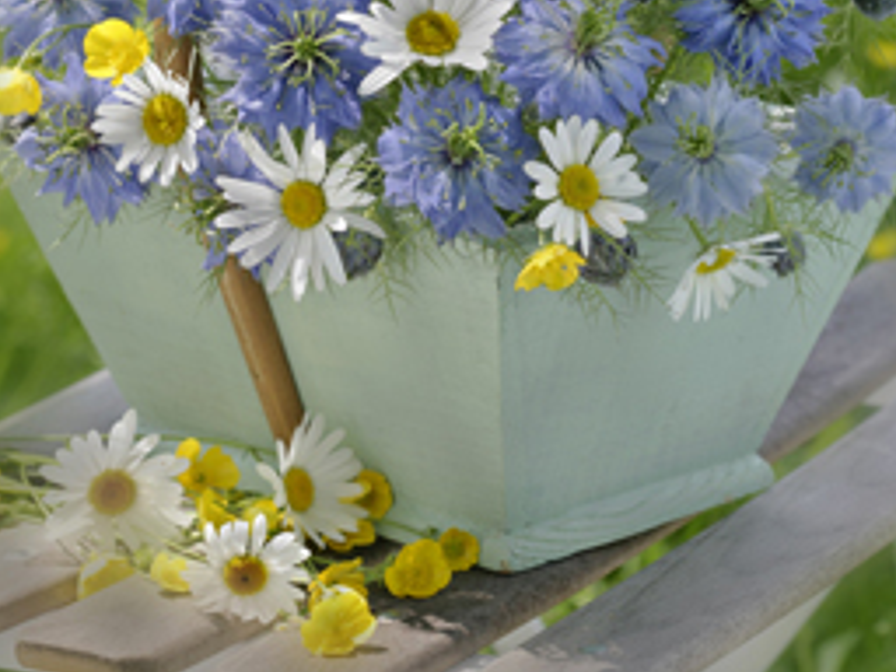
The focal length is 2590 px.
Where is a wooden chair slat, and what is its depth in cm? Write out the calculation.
Pixel: (127, 638)
Endpoints: (19, 645), (257, 628)
Size in pixels = √((257 − 19)² + (645 − 628)²) = 239 px
Actual size ≈ 6.5 cm
Depth = focal length × actual size / size in pixels = 2590 × 6.5 / 239 = 70.4 cm
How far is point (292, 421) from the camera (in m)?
0.75
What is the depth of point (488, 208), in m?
0.65
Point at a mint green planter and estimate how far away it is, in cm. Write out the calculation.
Pixel: (477, 372)
Endpoints: (85, 323), (778, 407)
Size in pixels = √((778 − 85)² + (407 − 323)²) = 698 px
Actual size ≈ 19.8 cm
Depth = focal length × actual size / size in pixels = 2590 × 19.8 / 698 = 73.5 cm
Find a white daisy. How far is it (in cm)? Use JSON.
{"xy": [432, 15], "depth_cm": 65.5}
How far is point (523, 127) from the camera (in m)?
0.67
